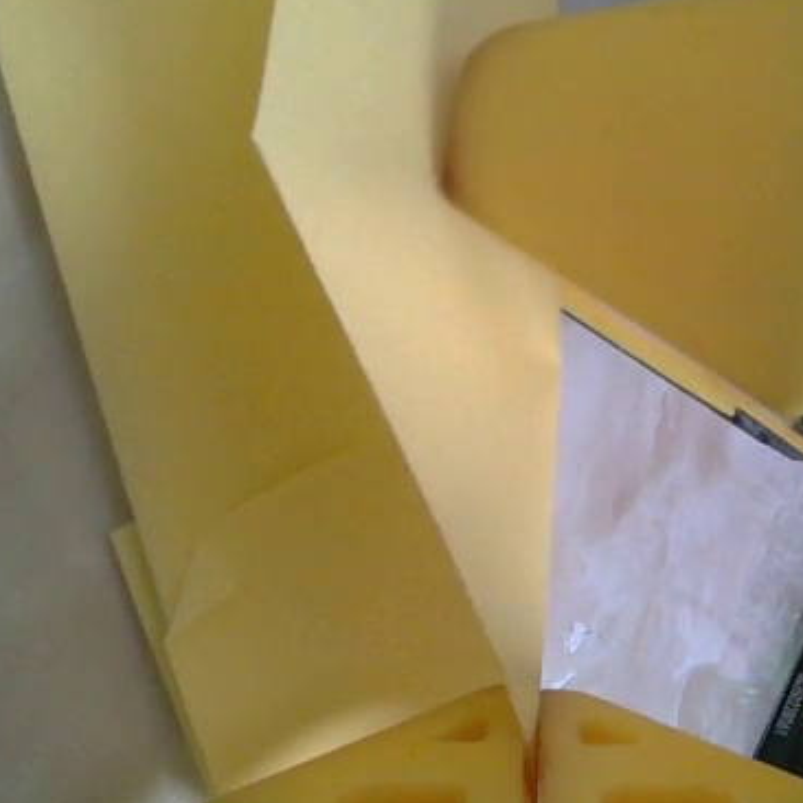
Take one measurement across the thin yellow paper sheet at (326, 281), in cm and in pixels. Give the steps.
Actual size ≈ 3.6 cm
Endpoints: (85, 345), (482, 241)
Apparent size = √((482 − 85)² + (345 − 241)²) = 410 px
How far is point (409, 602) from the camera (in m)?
0.09
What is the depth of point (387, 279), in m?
0.07
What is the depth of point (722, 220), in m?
0.06
